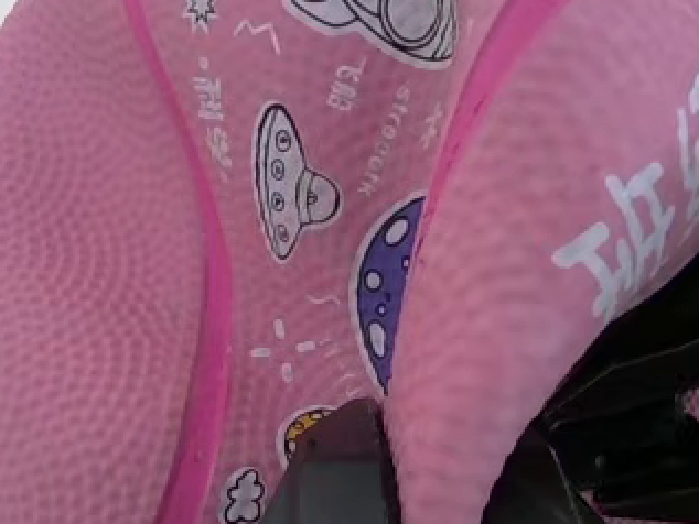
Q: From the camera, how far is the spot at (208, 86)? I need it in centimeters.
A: 11.7 cm
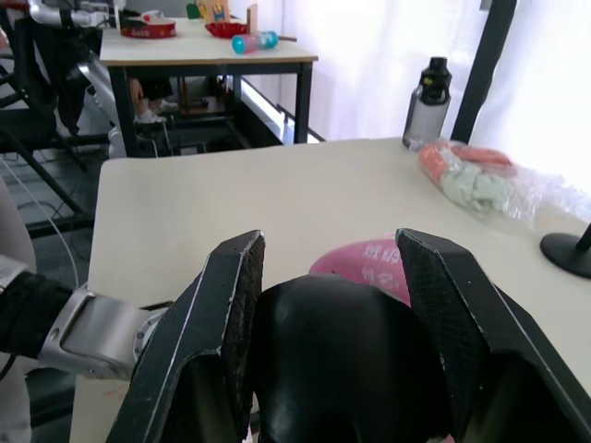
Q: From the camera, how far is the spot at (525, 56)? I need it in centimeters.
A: 77.9 cm
